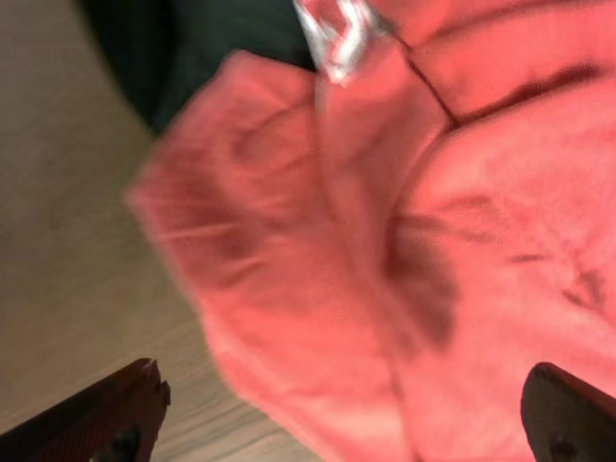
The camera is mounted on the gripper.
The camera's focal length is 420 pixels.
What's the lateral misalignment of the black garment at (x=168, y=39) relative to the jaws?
78 mm to the left

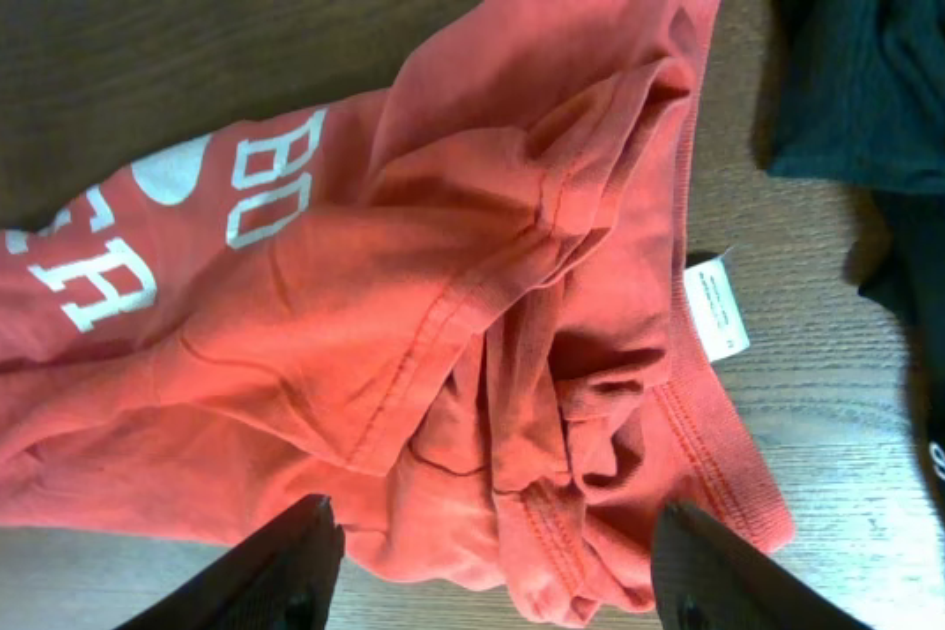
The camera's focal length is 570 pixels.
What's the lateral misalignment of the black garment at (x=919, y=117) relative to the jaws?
113 mm to the right

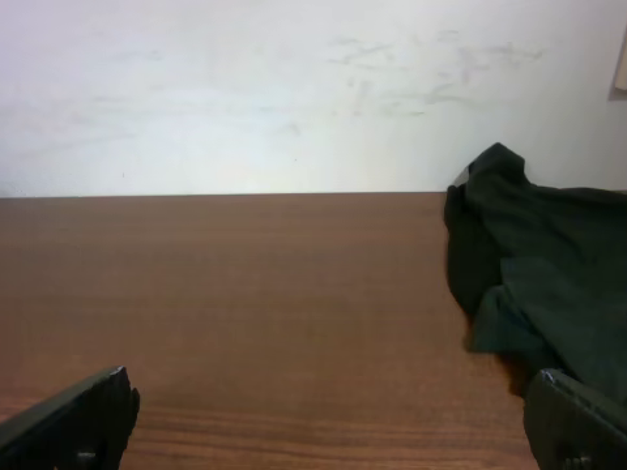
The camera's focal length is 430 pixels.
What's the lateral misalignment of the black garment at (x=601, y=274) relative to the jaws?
244 mm to the right

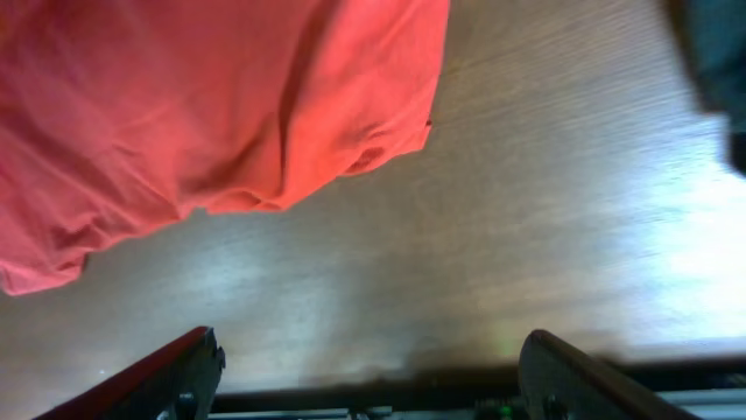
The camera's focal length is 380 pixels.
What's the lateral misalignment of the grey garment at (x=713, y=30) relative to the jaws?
161 mm to the right

